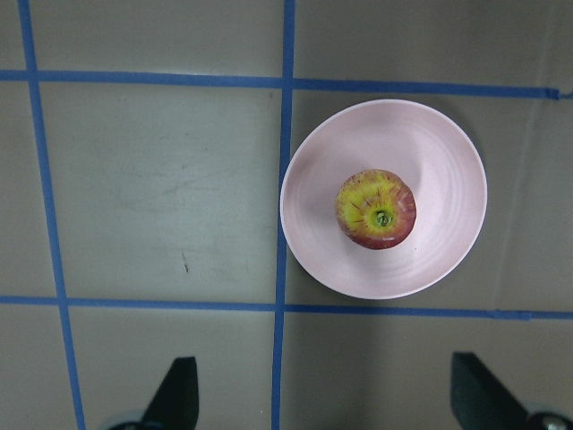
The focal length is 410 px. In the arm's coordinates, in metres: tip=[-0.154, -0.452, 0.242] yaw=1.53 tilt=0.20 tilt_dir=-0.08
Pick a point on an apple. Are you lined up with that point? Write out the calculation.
Apple: pixel (374, 205)
Going straight down, the gripper lands at: (303, 192)
Gap right in the picture ≈ 0.059 m
Gap up in the picture ≈ 0.004 m
Picture right, in the arm's axes = (cos(yaw), sin(yaw)) = (cos(1.53), sin(1.53)) = (0.041, 0.999)
Picture up, in the arm's axes = (-sin(yaw), cos(yaw)) = (-0.999, 0.041)
Move = gap right × picture right + gap up × picture up = 0.059 × (0.041, 0.999) + 0.004 × (-0.999, 0.041) = (-0.002, 0.059) m
Goal = tip + move = (-0.154, -0.452) + (-0.002, 0.059) = (-0.156, -0.393) m
Distance to move = √((-0.002)² + 0.059²) = 0.059 m
Lined up (within 0.02 m)? 0.059 ≥ 0.02, so no
